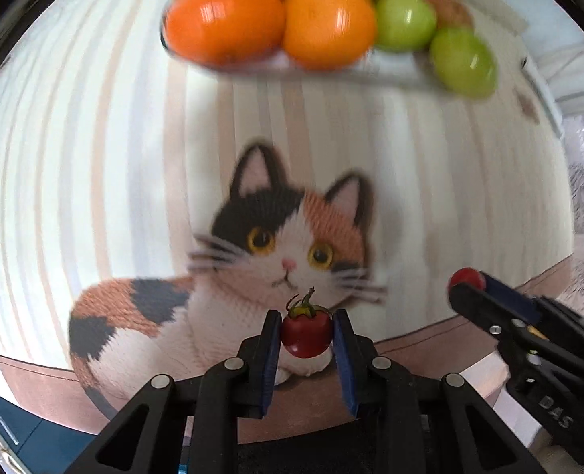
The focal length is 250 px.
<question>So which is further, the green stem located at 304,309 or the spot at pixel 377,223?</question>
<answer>The spot at pixel 377,223</answer>
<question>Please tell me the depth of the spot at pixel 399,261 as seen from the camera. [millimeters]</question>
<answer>159 mm</answer>
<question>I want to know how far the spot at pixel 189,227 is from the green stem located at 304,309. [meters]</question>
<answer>0.084 m</answer>
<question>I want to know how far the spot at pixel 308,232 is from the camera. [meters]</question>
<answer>0.149 m</answer>
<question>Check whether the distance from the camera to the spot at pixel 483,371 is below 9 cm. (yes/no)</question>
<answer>No</answer>
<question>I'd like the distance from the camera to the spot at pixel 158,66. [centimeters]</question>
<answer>12.9 cm</answer>
